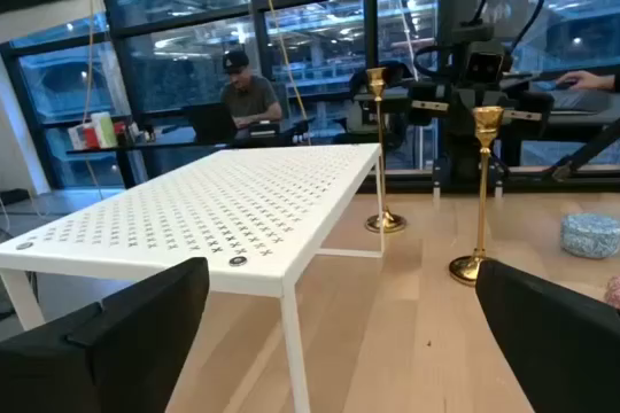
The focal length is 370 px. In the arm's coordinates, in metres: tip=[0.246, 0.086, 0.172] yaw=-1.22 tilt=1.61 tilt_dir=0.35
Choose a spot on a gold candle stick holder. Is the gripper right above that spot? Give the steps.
Gold candle stick holder: pixel (488, 115)
Spot straight below the gripper: below the image
Offset right in the image ≈ 0.200 m
Offset up in the image ≈ 0.342 m
Image right, in the arm's axes = (cos(yaw), sin(yaw)) = (cos(-1.22), sin(-1.22)) = (0.344, -0.939)
Image up, in the arm's axes = (-sin(yaw), cos(yaw)) = (0.939, 0.344)
Move = offset right × image right + offset up × image up = 0.200 × (0.344, -0.939) + 0.342 × (0.939, 0.344) = (0.390, -0.070) m
New position = tip + move = (0.246, 0.086) + (0.390, -0.070) = (0.636, 0.016) m
Distance to move = √(0.390² + (-0.070)²) = 0.396 m
Lined up (within 0.02 m)? 0.396 ≥ 0.02, so no
